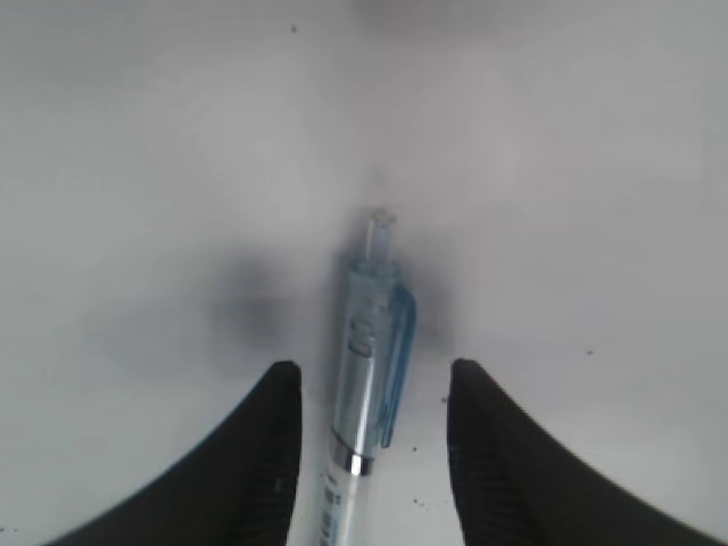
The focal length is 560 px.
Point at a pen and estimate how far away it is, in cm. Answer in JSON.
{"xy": [380, 319], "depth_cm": 12.0}
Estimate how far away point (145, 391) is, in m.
0.137
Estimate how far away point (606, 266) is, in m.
0.122
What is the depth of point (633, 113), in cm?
11.0
